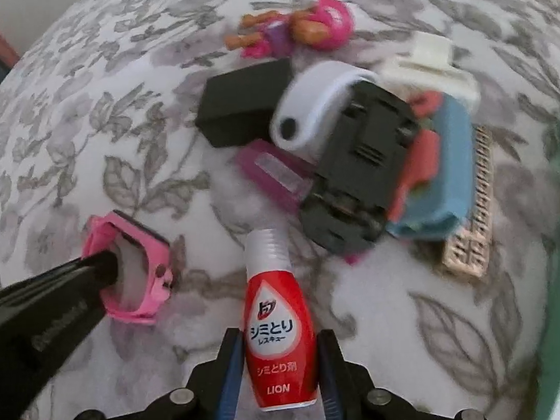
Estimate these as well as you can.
If air were blown at the pink watch at (116,224) from the outside inward toward the photo's middle, which way would the pink watch at (116,224) be pushed, right or left? -> right
To drag a selection box from the center of the red bottle at (280,337) to the center of the pink watch at (116,224) in top-origin pixel coordinates, would the y displacement be negative or positive? -> negative
Viewed upside down, would the pink watch at (116,224) look lower in the photo than the red bottle at (280,337)? -> yes
If the two vertical halves of the frame changed places, would the pink watch at (116,224) be found to the right of the centre line? -> yes
